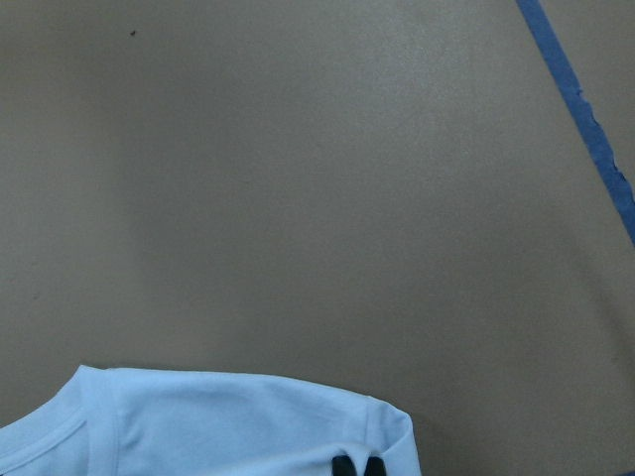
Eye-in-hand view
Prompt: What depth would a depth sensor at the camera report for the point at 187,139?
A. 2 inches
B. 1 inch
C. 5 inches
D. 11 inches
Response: D.

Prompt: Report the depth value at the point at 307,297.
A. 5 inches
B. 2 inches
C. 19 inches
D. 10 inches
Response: D.

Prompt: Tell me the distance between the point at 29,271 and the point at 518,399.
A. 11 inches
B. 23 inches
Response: A.

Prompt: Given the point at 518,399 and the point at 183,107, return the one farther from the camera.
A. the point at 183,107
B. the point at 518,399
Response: A.

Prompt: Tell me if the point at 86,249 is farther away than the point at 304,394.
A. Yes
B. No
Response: A.

